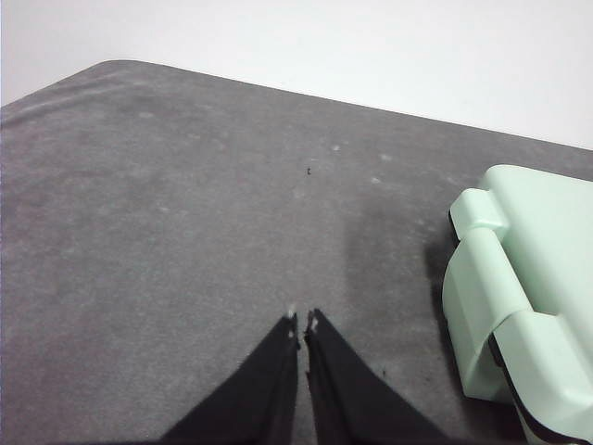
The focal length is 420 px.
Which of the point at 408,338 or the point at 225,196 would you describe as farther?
the point at 225,196

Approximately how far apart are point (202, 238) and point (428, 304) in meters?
0.179

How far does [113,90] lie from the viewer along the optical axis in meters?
0.557

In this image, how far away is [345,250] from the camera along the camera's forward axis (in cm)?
35.0

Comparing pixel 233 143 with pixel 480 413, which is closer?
pixel 480 413

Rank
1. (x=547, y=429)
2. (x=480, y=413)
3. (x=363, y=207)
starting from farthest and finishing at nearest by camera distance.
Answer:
(x=363, y=207) → (x=480, y=413) → (x=547, y=429)

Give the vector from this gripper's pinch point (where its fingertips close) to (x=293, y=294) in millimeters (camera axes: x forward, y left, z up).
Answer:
(173, 8, -21)

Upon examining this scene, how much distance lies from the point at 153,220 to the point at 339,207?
17.0cm

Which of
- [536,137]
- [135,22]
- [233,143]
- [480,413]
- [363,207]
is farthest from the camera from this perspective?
[536,137]

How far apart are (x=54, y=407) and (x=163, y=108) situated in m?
0.407

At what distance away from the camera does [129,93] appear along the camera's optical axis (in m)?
0.557

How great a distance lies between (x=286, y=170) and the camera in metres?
0.452

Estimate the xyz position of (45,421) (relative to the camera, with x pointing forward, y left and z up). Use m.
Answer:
(0.198, 0.121, -0.093)

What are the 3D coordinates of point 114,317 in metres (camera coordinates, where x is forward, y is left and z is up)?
(0.254, 0.114, -0.057)

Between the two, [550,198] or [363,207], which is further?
[363,207]

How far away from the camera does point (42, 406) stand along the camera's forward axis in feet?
0.667

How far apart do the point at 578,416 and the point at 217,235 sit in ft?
0.840

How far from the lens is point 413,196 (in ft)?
1.479

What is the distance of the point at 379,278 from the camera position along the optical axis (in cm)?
32.7

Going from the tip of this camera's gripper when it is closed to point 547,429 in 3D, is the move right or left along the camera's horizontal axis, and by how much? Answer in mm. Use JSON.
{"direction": "right", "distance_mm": 97}

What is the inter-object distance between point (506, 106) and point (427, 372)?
56.1cm

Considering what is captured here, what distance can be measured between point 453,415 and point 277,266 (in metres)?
0.151

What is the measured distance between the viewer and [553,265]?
22.4 centimetres

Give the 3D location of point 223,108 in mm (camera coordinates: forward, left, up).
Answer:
(573, 108, 156)

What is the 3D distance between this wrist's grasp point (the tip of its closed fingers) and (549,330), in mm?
131

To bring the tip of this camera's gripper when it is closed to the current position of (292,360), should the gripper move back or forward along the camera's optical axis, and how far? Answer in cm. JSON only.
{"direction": "back", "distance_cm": 2.3}

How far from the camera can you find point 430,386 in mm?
251
